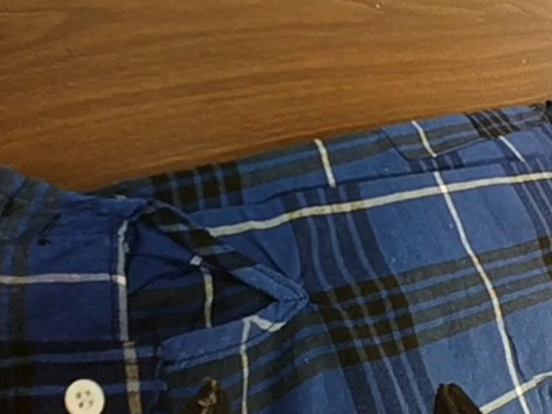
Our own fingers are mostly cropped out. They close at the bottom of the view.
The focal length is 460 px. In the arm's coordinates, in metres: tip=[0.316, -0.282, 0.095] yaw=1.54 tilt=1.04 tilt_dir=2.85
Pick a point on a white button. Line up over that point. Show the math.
White button: pixel (84, 395)
Where the gripper would land: (260, 411)
Gap right in the image ≈ -0.058 m
Gap up in the image ≈ -0.003 m
Image right, in the arm's axes = (cos(yaw), sin(yaw)) = (cos(1.54), sin(1.54)) = (0.031, 1.000)
Image up, in the arm's axes = (-sin(yaw), cos(yaw)) = (-1.000, 0.031)
Move = gap right · image right + gap up · image up = -0.058 · (0.031, 1.000) + (-0.003) · (-1.000, 0.031) = (0.001, -0.058) m
Target = tip + move = (0.316, -0.282) + (0.001, -0.058) = (0.317, -0.340) m
Distance to move = √(0.001² + (-0.058)²) = 0.058 m
Lined up before the move (within 0.02 m)? 0.058 ≥ 0.02, so no
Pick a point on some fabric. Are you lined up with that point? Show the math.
Fabric: pixel (515, 255)
Where the gripper would land: (260, 411)
Gap right in the image ≈ 0.120 m
Gap up in the image ≈ 0.072 m
Image right, in the arm's axes = (cos(yaw), sin(yaw)) = (cos(1.54), sin(1.54)) = (0.031, 1.000)
Image up, in the arm's axes = (-sin(yaw), cos(yaw)) = (-1.000, 0.031)
Move = gap right · image right + gap up · image up = 0.120 · (0.031, 1.000) + 0.072 · (-1.000, 0.031) = (-0.068, 0.122) m
Target = tip + move = (0.316, -0.282) + (-0.068, 0.122) = (0.248, -0.160) m
Distance to move = √((-0.068)² + 0.122²) = 0.140 m
Lined up (within 0.02 m)? 0.140 ≥ 0.02, so no
